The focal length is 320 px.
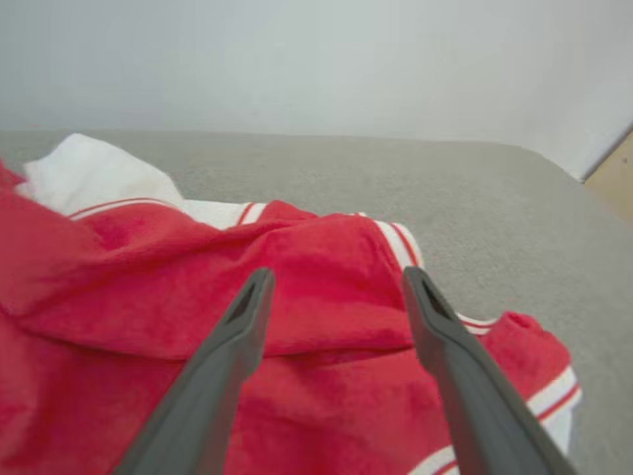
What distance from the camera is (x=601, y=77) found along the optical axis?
732 mm

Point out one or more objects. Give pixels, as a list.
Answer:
- red cloth (331,310)

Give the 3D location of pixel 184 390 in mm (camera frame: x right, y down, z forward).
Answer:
(-26, 30, 64)

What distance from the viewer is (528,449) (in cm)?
5.1

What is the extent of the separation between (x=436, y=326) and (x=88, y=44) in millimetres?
525

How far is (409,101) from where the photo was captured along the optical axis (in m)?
0.634

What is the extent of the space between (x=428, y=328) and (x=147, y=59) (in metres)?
0.513

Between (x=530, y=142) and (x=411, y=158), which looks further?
(x=530, y=142)

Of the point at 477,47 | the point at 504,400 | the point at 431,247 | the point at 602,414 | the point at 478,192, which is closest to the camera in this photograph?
the point at 504,400

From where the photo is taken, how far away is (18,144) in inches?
10.50

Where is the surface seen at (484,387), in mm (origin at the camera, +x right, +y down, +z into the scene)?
(33, 29, 62)

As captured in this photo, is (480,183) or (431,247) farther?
(480,183)

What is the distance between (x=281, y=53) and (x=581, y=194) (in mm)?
478

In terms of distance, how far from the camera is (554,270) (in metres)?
0.255

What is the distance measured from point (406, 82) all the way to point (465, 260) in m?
0.475

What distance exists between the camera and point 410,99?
24.83 inches

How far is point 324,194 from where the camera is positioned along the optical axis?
279mm

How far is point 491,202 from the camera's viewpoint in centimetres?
32.3
